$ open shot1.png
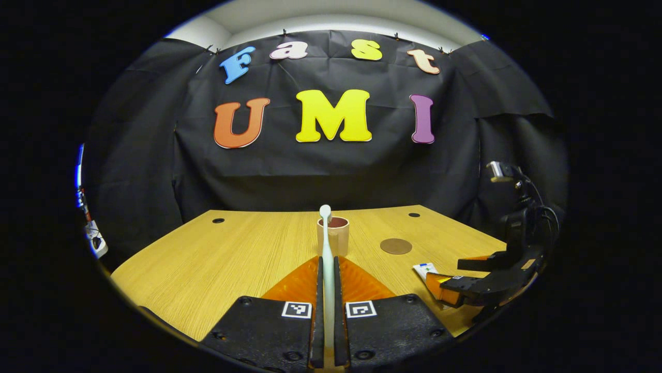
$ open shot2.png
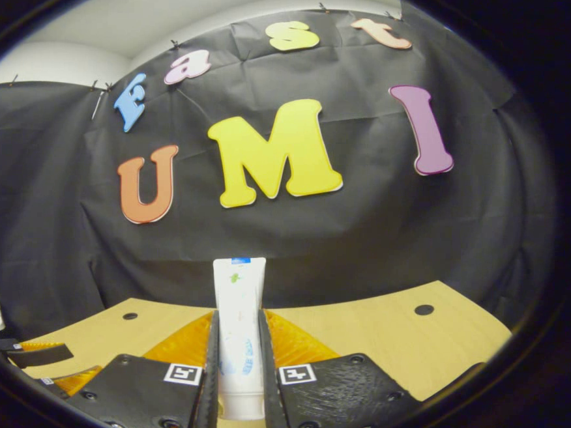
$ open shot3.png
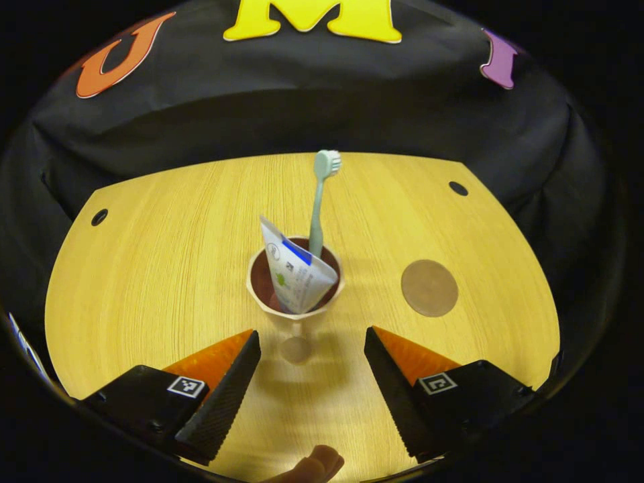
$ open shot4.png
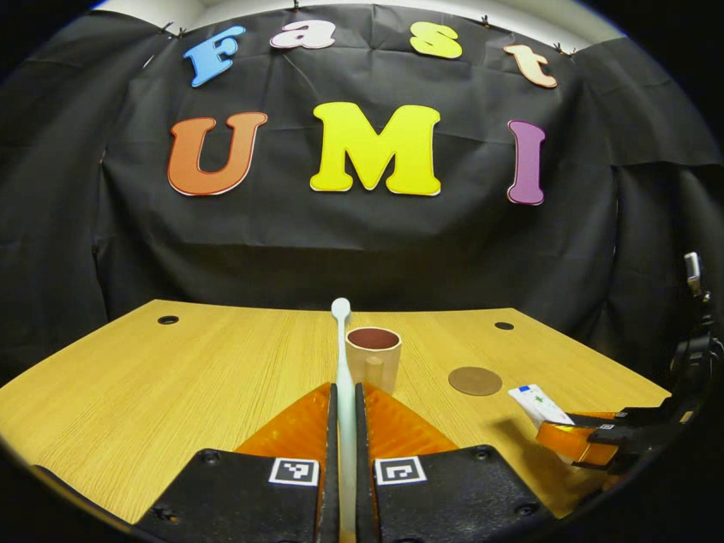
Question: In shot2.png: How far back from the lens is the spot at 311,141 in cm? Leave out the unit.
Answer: 54.9

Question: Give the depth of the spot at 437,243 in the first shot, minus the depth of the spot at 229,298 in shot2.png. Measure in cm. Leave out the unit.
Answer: 25.9

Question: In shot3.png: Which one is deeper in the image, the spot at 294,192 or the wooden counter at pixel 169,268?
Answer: spot at 294,192

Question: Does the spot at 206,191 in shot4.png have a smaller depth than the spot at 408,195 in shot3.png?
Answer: No

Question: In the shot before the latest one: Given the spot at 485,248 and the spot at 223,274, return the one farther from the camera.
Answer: spot at 485,248

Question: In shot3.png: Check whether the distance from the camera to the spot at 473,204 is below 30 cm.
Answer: No

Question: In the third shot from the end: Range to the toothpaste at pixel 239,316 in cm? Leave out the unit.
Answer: 11.0

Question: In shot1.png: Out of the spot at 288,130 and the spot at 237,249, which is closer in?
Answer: spot at 237,249

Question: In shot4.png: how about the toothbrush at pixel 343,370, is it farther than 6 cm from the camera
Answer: Yes

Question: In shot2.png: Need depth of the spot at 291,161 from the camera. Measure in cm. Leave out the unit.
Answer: 56.6

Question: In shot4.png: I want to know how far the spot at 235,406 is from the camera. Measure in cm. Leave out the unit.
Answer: 28.2

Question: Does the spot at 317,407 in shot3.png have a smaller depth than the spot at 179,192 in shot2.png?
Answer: Yes

